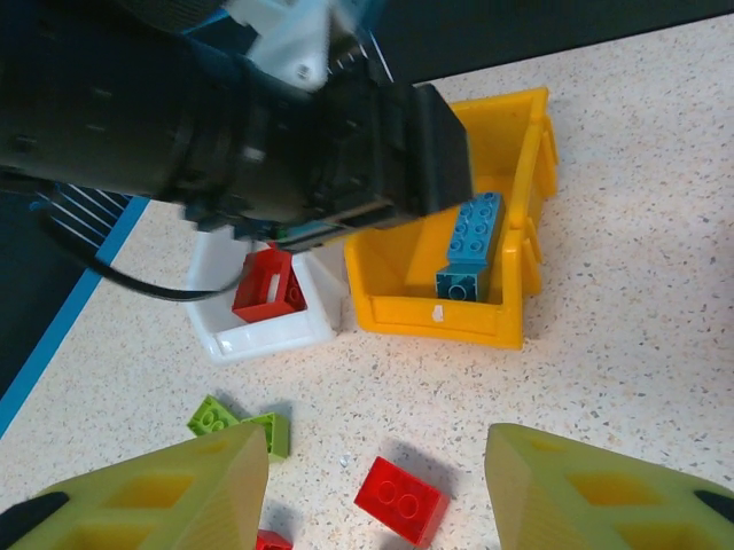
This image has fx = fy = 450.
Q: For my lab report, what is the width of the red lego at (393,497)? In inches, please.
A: 1.2 in
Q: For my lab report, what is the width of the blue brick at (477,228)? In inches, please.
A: 1.3 in
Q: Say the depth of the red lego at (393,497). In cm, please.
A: 26.8 cm
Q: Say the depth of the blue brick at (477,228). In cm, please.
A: 34.4 cm
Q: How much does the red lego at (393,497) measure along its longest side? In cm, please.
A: 5.0 cm
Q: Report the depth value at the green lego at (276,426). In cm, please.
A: 33.4 cm
